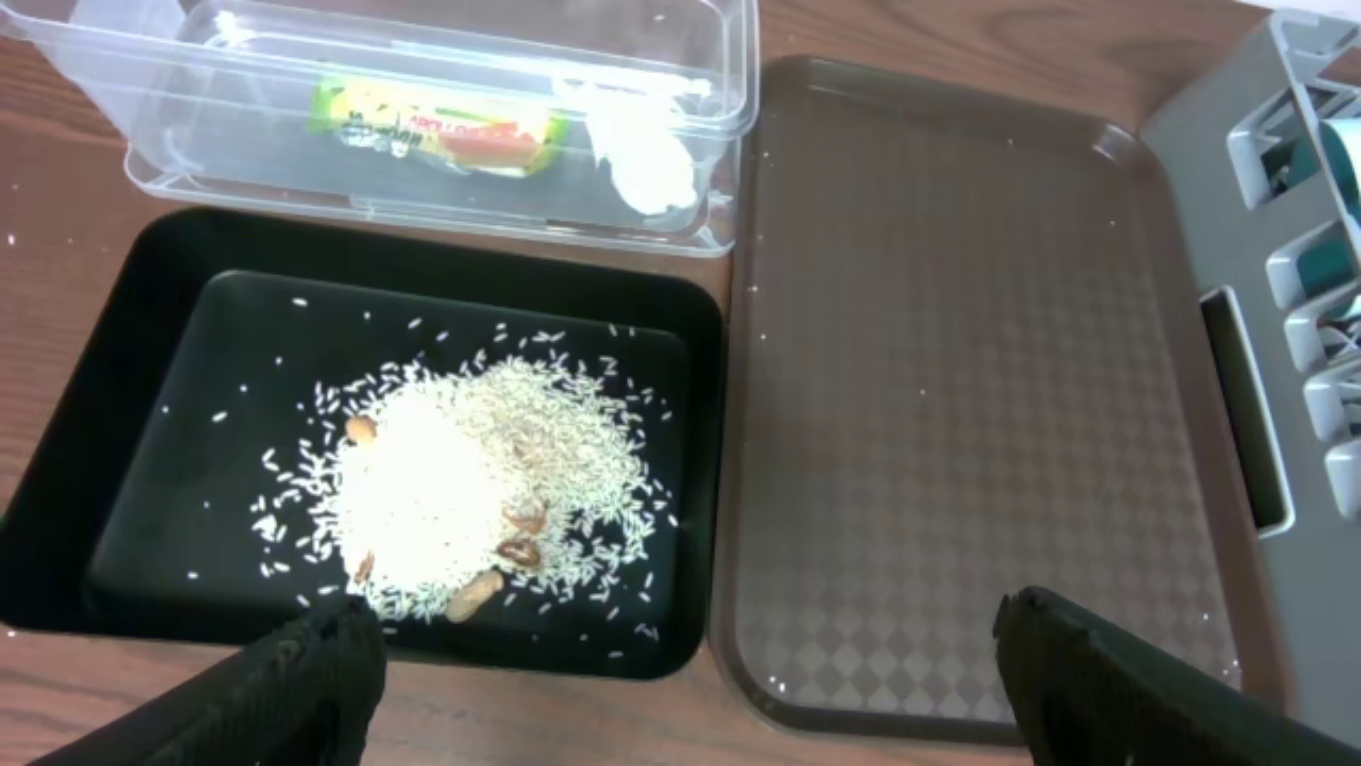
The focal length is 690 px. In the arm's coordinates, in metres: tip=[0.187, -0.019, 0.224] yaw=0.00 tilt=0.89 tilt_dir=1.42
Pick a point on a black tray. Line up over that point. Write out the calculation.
Black tray: pixel (143, 486)
Where the gripper would land: (585, 668)
Error right in the image ≈ -0.199 m
Error up in the image ≈ 0.072 m
Image right, in the arm's axes = (cos(yaw), sin(yaw)) = (cos(0.00), sin(0.00)) = (1.000, 0.000)
Image up, in the arm's axes = (-sin(yaw), cos(yaw)) = (0.000, 1.000)
Move = error right × image right + error up × image up = -0.199 × (1.000, 0.000) + 0.072 × (0.000, 1.000) = (-0.199, 0.072) m
New position = tip + move = (0.187, -0.019) + (-0.199, 0.072) = (-0.012, 0.053) m
Length of the move = √((-0.199)² + 0.072²) = 0.212 m
Lined up already (within 0.02 m)? 0.212 ≥ 0.02, so no
